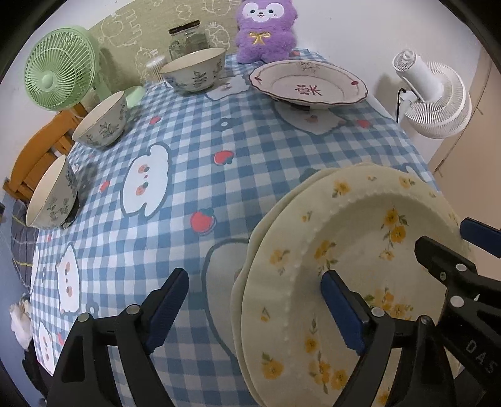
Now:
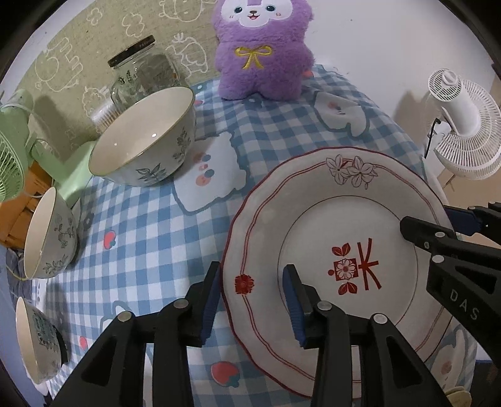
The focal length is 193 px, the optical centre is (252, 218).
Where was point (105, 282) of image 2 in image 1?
[146, 138]
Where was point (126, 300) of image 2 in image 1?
[162, 140]
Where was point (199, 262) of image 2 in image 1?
[218, 114]
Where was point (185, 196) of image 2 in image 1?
[213, 96]
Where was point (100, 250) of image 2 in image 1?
[146, 127]
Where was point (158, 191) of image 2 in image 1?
[196, 97]
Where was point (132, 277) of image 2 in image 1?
[171, 128]
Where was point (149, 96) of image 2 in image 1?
[196, 52]
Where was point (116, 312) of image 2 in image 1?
[151, 149]
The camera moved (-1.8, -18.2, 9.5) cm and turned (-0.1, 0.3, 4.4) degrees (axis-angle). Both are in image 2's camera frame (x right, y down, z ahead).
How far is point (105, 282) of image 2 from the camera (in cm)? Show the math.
In image 1: (146, 138)
Lens distortion: too large to triangulate
Estimated depth ≈ 15.5 cm
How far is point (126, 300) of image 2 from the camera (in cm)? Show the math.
In image 1: (162, 140)
Lens distortion: too large to triangulate
Estimated depth ≈ 14.4 cm
